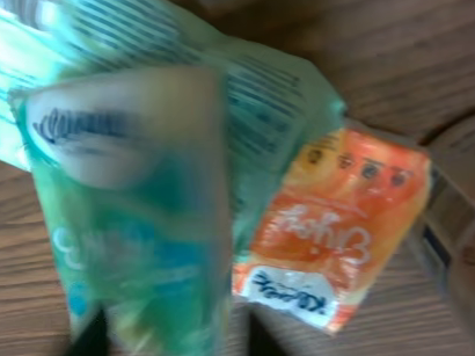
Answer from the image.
If someone behind the camera can't find the green packet at [123, 130], should I say check to the right or left of the orange packet at [346, 205]? Answer: left
To push the orange packet at [346, 205] toward the green packet at [123, 130], should I put my hand on the right or left side of the orange packet at [346, 205], as seen from the camera? Answer: right
